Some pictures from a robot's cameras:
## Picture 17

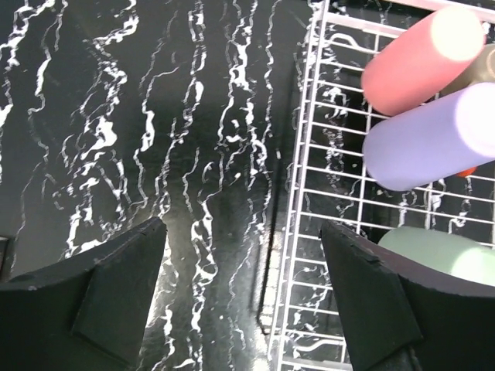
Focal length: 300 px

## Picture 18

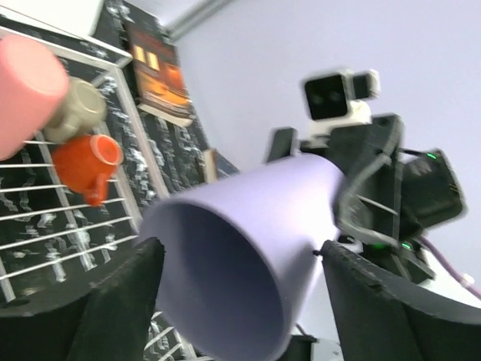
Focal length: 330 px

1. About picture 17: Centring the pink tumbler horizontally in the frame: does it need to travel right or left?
left
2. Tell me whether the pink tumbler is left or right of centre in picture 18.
left
